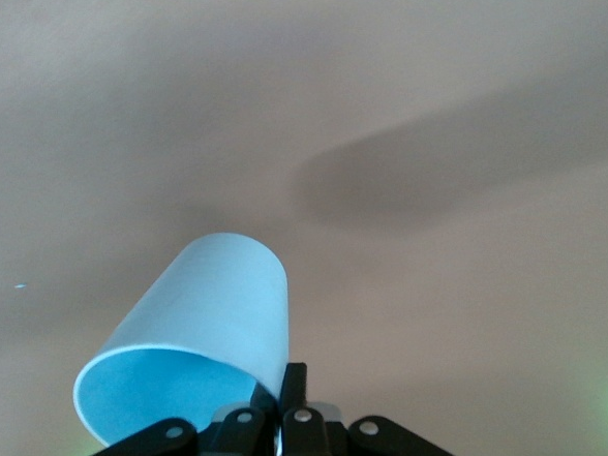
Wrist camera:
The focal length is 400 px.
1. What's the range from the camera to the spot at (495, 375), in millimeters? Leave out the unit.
380
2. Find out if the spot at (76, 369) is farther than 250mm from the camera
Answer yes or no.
yes
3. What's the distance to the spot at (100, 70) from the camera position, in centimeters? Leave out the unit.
25
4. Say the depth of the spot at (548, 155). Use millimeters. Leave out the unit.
257
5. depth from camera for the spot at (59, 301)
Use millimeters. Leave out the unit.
359
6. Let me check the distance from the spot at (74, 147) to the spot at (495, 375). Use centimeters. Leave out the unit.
41
